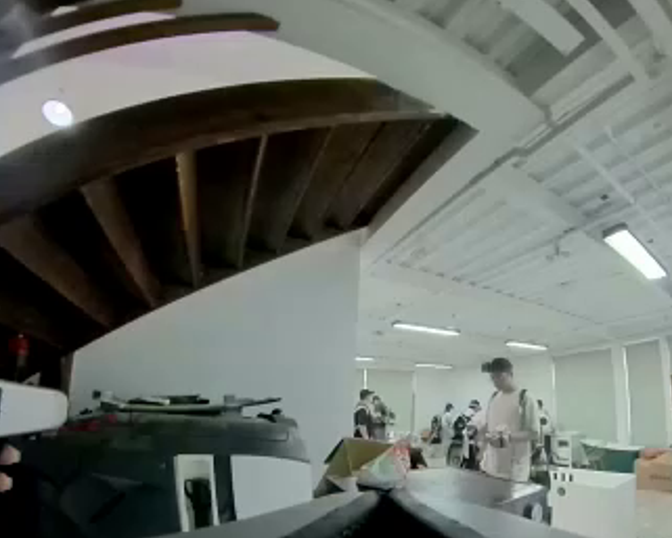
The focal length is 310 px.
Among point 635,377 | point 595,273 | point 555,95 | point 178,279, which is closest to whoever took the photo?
point 555,95

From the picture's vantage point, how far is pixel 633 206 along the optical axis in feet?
6.02

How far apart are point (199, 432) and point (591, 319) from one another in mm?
5786

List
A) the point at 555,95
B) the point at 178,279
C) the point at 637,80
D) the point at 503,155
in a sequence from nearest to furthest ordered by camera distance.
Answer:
the point at 637,80 < the point at 555,95 < the point at 503,155 < the point at 178,279

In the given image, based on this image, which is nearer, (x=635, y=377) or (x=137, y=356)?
(x=137, y=356)

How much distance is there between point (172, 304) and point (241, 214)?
2.618 ft

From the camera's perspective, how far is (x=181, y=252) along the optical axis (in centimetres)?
155.4

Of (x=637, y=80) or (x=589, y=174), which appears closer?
(x=637, y=80)

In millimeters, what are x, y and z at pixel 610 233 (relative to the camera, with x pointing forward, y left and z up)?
(1733, -1859, 332)

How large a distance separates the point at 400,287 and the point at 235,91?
3200 mm

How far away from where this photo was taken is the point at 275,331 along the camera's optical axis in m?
2.07

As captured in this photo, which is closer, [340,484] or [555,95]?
[340,484]

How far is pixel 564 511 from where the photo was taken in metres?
2.25

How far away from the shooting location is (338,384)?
2.12 meters

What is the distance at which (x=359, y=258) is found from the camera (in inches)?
99.84

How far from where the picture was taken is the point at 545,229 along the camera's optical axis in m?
2.43

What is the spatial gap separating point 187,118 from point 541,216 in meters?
2.17

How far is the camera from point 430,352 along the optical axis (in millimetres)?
5325

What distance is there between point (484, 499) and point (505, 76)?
1.65m

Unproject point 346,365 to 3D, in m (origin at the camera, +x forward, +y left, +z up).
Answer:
(2.192, -0.066, -0.685)

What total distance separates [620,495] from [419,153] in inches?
148.34

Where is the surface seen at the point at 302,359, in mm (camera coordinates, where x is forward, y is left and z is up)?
(2081, 235, -599)

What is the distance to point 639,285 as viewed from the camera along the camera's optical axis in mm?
2952
